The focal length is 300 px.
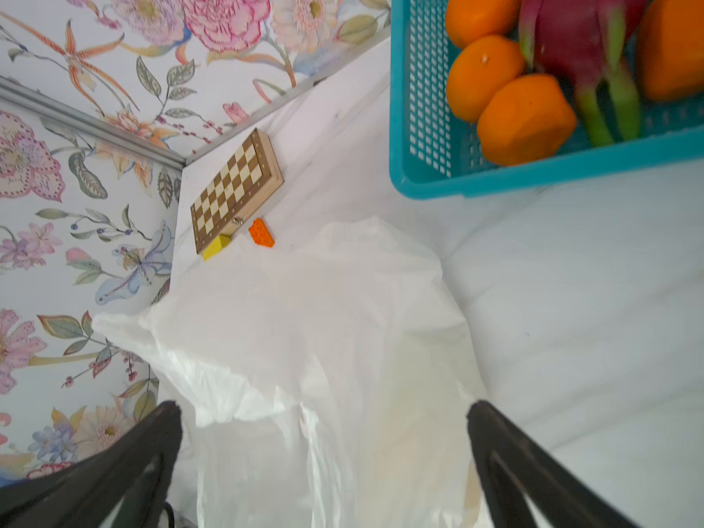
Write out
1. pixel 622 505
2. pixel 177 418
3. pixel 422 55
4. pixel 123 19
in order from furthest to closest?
1. pixel 123 19
2. pixel 422 55
3. pixel 622 505
4. pixel 177 418

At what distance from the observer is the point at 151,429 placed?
7.7 centimetres

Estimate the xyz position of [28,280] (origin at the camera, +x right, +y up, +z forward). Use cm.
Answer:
(-63.4, -3.1, 51.5)

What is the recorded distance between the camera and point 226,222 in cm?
54.0

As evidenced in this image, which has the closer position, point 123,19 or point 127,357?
point 123,19

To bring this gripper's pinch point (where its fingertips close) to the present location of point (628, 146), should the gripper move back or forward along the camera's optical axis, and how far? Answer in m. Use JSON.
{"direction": "forward", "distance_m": 0.094}

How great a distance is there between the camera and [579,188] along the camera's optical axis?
290mm

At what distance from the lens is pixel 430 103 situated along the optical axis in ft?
1.055

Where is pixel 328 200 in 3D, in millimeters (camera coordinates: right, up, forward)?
(-38, 92, 449)

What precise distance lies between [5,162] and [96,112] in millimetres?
190

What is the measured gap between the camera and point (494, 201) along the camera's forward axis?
0.326 m

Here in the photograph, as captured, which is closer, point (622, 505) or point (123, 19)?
point (622, 505)

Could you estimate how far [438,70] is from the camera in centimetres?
34.2

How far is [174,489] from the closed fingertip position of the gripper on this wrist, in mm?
667

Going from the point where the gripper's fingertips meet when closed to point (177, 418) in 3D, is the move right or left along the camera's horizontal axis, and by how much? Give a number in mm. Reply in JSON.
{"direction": "left", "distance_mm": 45}

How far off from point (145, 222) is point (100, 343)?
0.285m

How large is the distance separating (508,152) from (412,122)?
89 mm

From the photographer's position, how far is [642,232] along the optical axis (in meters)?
0.265

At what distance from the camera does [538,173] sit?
21.3 cm

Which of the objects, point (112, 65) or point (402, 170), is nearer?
point (402, 170)

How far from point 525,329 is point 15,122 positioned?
0.918 meters

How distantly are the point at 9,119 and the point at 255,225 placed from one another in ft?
1.773

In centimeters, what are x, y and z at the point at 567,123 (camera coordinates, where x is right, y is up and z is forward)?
(17.2, 10.7, 25.4)

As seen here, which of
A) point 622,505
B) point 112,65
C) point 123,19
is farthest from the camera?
point 112,65

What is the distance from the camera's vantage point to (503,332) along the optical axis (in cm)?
30.6

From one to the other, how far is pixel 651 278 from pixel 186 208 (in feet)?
2.598

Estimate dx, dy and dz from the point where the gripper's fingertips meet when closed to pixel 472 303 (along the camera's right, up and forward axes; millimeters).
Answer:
(134, 8, 228)
